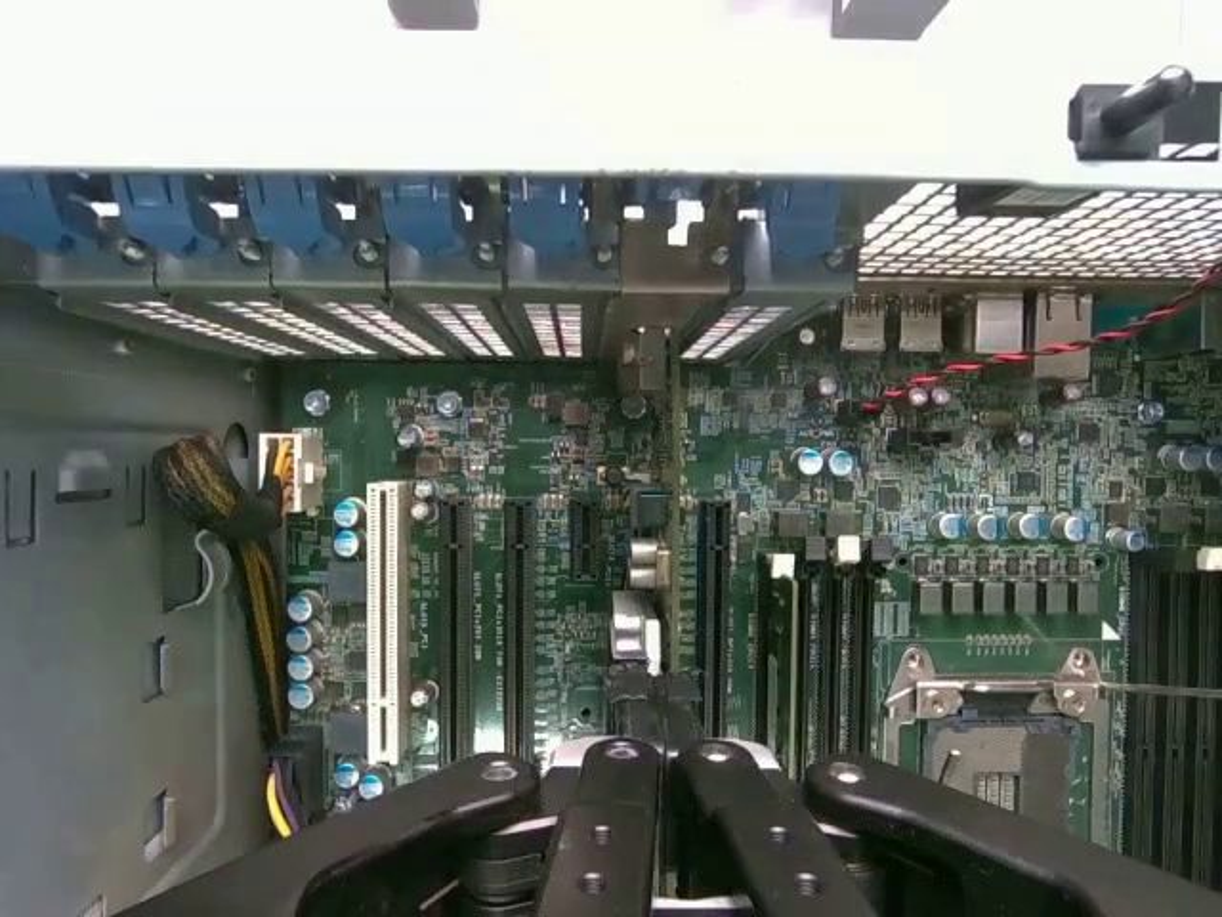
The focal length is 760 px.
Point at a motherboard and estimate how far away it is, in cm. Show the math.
Pixel: (888, 577)
Opposite edges: (289, 573), (1194, 573)
Span in the image = 1194 − 289 = 905 px
True span ≈ 29.2 cm
Depth = focal length × true span / span in the image = 760 × 29.2 / 905 = 24.5 cm
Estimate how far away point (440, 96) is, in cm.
8.9
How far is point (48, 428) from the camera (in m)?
0.143
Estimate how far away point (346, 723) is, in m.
0.237
